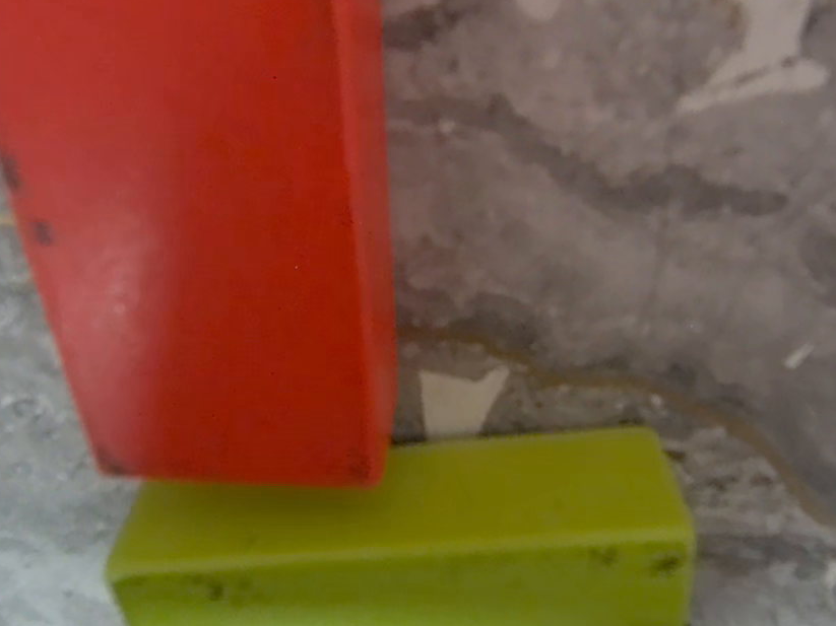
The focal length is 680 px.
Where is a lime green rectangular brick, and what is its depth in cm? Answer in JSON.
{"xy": [487, 589], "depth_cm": 7.0}
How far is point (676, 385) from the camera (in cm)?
7.7
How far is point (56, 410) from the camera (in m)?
0.086
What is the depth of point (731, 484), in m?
0.083
